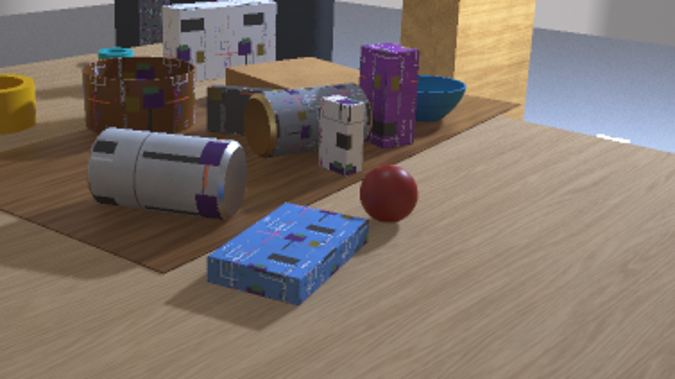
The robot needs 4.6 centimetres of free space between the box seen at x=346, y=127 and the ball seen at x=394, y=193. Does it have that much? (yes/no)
Yes

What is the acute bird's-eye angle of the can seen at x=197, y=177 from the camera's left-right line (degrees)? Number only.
13

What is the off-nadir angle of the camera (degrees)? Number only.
70

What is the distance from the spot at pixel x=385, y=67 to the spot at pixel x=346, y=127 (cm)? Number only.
11.1

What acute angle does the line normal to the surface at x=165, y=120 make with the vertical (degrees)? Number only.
88

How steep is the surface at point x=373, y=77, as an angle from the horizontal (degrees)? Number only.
90

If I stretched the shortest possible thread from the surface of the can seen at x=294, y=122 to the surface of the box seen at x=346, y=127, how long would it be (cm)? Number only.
1.5

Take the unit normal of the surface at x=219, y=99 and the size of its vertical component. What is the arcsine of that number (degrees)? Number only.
0

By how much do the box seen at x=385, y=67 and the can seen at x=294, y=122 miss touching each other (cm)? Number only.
1.2

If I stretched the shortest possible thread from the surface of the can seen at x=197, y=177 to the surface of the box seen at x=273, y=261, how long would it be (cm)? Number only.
3.6

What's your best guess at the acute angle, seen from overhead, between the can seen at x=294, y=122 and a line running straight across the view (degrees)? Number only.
33

